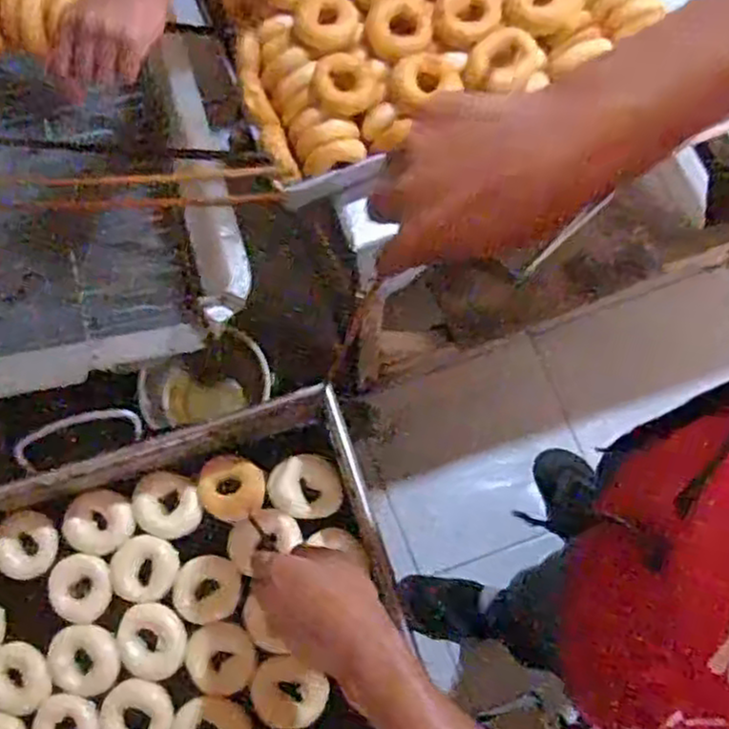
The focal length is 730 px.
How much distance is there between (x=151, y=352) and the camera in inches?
28.29

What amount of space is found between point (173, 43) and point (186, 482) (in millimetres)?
467

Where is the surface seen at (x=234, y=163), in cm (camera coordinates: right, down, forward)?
(-14.0, -20.2, 76.7)

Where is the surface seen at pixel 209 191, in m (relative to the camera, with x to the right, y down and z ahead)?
(-0.165, -0.174, 0.762)

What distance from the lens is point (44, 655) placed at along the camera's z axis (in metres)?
0.672

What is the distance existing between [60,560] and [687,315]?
1358 mm

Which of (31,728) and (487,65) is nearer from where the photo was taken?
(31,728)

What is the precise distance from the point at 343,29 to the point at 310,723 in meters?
0.745

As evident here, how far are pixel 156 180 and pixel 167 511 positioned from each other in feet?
1.113

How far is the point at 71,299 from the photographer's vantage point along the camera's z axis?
2.677 feet

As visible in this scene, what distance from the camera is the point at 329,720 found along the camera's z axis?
0.682 m

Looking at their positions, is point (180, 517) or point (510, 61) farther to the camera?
point (510, 61)

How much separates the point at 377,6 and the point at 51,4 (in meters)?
0.360

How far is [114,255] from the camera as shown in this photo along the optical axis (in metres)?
0.843

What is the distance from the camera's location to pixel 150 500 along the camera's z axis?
2.377 feet

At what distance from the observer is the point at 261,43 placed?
881mm

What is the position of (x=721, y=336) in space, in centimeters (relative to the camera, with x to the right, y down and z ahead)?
(70.9, -4.4, 163.0)

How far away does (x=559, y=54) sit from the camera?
87.8cm

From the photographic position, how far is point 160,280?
85.4 cm

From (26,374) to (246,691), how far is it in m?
0.384
